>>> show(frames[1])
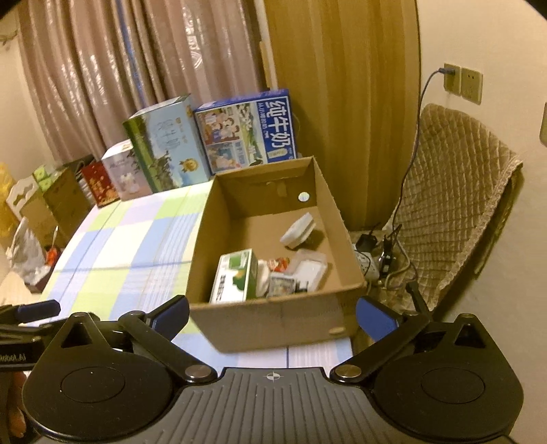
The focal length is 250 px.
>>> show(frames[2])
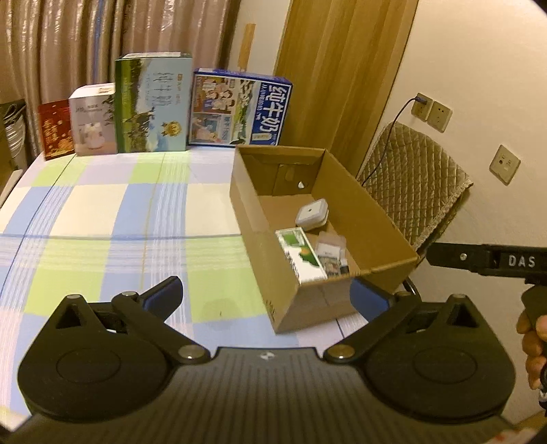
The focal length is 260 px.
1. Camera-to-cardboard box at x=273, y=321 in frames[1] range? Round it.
12 inches
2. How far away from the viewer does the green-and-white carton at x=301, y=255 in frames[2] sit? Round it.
14 inches
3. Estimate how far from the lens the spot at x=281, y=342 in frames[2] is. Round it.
13 inches
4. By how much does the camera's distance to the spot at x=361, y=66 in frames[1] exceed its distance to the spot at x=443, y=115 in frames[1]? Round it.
4 inches
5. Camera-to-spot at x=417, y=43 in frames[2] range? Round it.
27 inches
